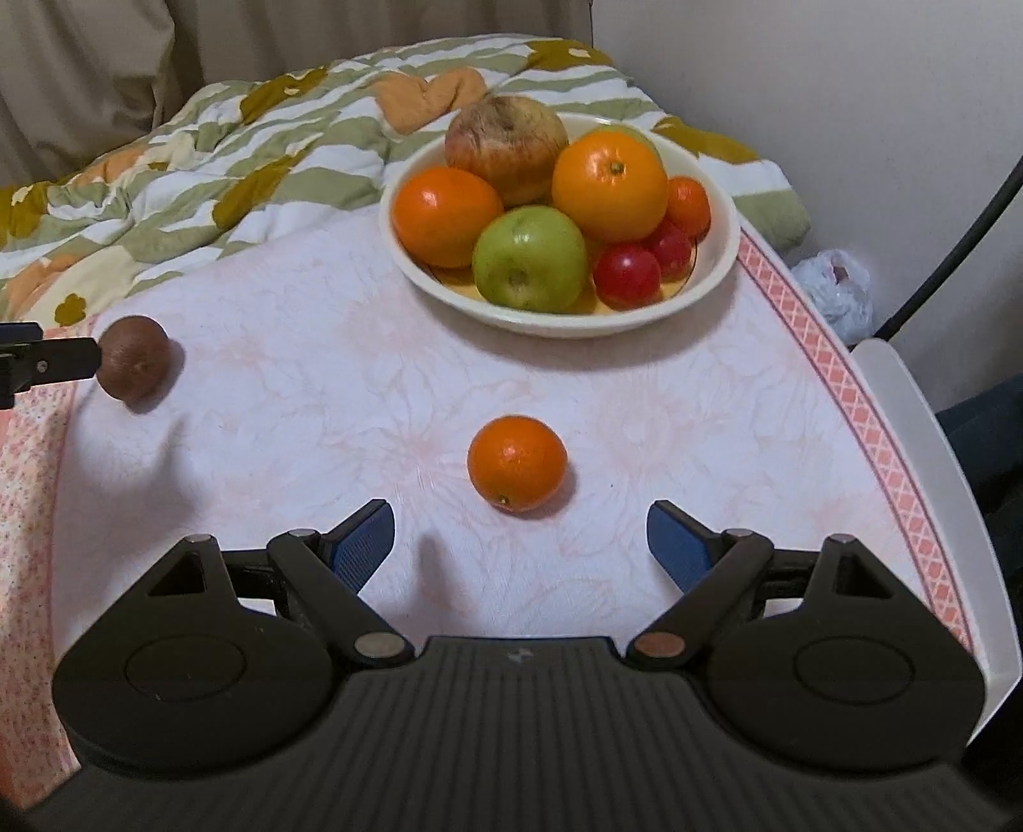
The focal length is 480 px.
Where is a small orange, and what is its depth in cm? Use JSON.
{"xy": [516, 463], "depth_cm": 16.7}
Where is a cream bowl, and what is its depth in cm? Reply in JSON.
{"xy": [717, 269], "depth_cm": 21.0}
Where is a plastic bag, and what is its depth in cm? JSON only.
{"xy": [832, 288], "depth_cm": 60.4}
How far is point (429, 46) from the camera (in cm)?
92.3
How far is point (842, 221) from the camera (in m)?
0.590
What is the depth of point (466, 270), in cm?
25.0
